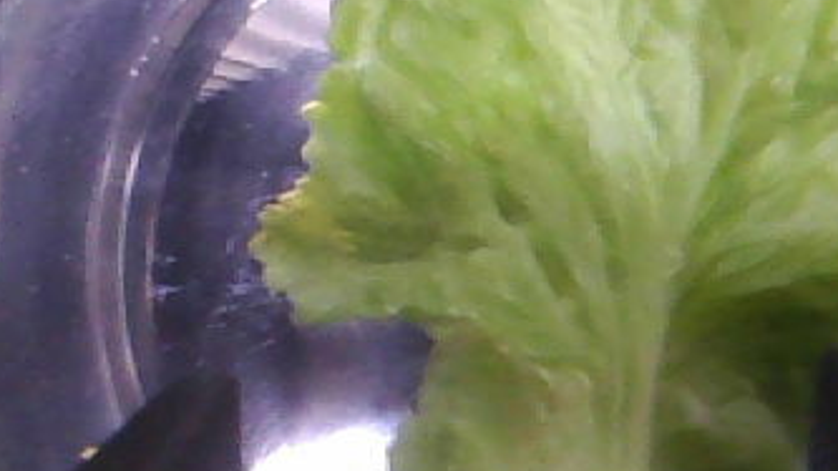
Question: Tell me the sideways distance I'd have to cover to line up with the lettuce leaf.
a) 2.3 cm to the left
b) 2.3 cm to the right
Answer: b

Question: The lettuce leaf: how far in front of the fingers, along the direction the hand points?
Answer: 1.4 cm.

